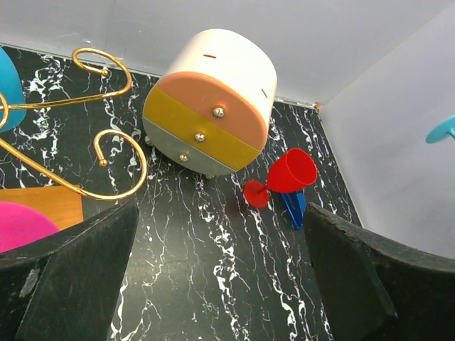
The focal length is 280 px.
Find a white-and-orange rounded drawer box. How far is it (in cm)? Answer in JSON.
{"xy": [207, 109], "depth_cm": 47.3}
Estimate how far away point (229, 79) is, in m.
0.441
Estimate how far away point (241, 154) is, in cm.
53.5
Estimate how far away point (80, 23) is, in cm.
58.0
